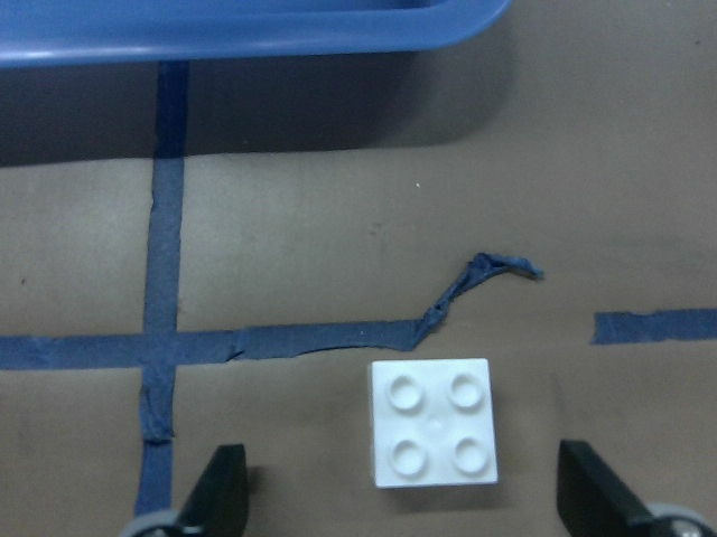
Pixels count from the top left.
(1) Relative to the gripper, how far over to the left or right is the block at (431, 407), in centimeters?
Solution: 0.7 centimeters right.
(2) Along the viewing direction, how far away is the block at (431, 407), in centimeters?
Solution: About 14.0 centimeters.
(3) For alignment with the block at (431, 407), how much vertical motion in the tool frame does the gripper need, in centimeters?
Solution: 2.2 centimeters up.
